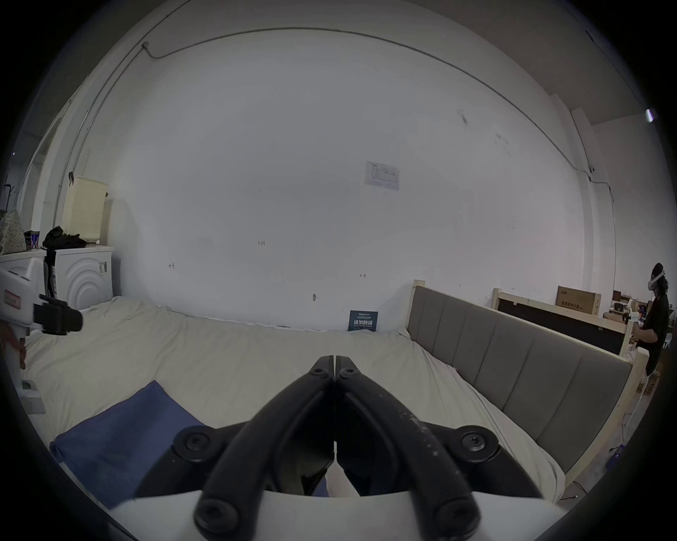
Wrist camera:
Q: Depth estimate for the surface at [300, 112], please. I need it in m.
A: 1.031 m from the camera.
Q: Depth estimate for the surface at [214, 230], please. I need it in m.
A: 1.041 m from the camera.
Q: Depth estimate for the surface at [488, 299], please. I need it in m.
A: 1.336 m from the camera.
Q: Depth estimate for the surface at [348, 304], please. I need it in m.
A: 1.187 m from the camera.
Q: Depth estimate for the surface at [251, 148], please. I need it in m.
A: 1.020 m from the camera.
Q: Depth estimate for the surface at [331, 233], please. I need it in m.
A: 1.139 m from the camera.
